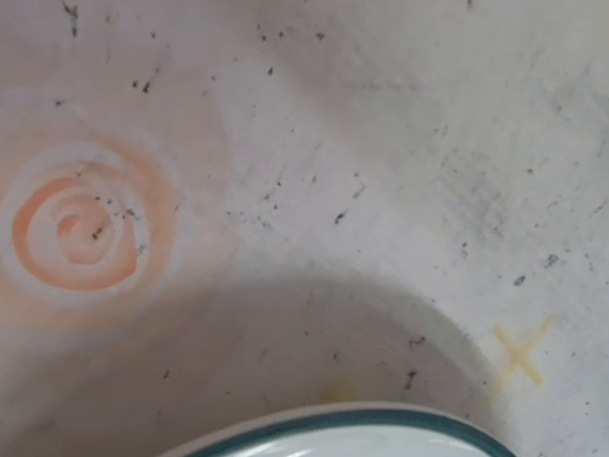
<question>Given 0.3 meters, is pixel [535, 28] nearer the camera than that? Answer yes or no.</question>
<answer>Yes</answer>
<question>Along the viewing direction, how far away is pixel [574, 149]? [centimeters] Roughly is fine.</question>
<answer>18 centimeters</answer>
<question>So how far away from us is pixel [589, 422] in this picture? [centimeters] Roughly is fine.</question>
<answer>23 centimeters</answer>
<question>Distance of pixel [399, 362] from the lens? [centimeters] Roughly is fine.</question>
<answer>17 centimeters</answer>
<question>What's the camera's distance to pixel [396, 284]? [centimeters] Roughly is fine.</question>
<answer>16 centimeters</answer>
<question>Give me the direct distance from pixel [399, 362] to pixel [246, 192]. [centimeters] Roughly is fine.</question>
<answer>7 centimeters</answer>
